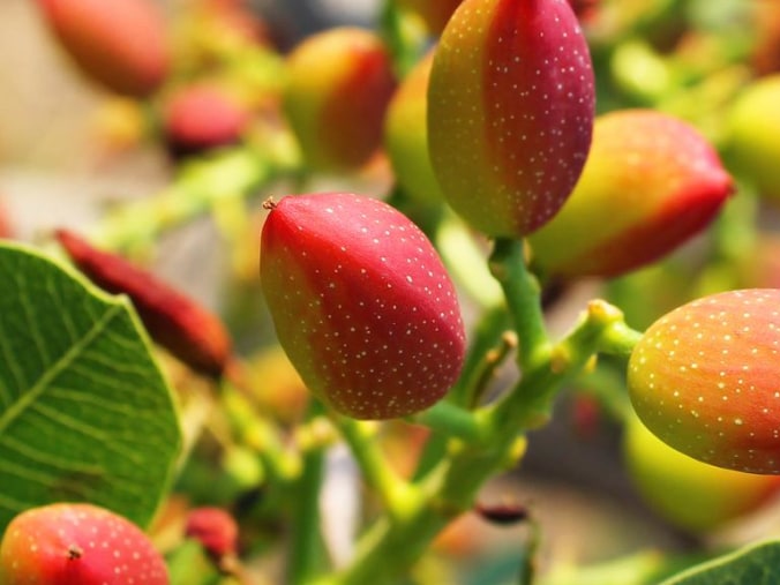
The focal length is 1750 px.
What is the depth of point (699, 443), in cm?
12.5
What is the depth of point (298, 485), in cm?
16.9
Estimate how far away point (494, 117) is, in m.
0.129
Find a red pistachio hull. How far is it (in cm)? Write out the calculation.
Pixel: (361, 304)
Opposite edges: (290, 197), (426, 407)
Span in the image = sqrt((426 - 290)^2 + (407 - 197)^2) = 250 px
Physical span ≈ 1.7 cm
Depth = focal length * physical span / span in the image = 1750 * 1.7 / 250 = 11.9 cm
